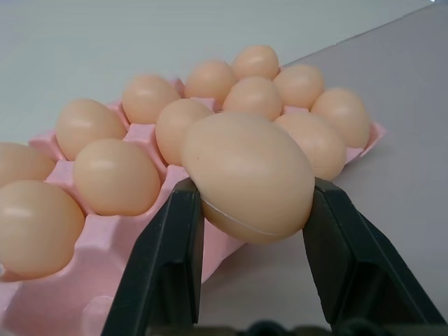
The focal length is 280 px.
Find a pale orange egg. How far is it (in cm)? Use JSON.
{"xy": [246, 166], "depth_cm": 8.1}
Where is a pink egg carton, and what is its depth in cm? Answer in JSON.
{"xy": [83, 287], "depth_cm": 12.5}
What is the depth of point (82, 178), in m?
0.13
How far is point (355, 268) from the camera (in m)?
0.06
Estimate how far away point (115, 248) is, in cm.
12.2
